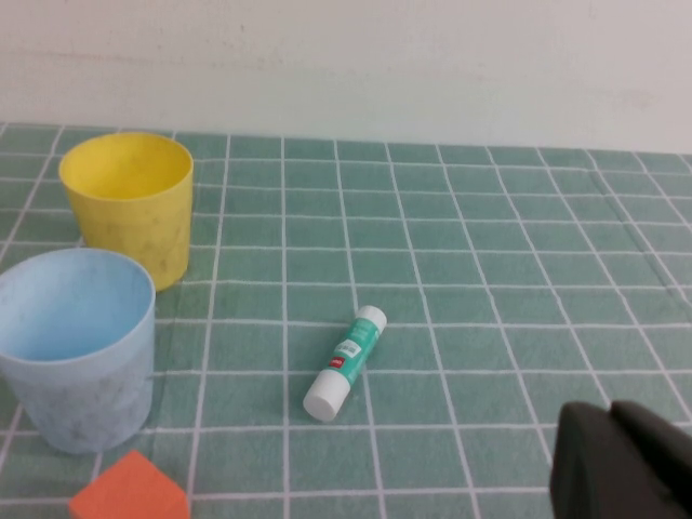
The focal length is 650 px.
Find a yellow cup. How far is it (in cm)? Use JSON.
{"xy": [131, 204], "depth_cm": 39.7}
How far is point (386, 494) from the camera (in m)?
0.36
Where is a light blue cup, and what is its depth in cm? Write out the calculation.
Location: (75, 344)
Edge pixels: (77, 248), (77, 453)
Size in pixels = 453 - 248 = 205 px
Actual size ≈ 11.3 cm
Distance = focal length × actual size / size in pixels = 650 × 11.3 / 205 = 35.8 cm
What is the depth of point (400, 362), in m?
0.43
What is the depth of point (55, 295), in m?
0.35
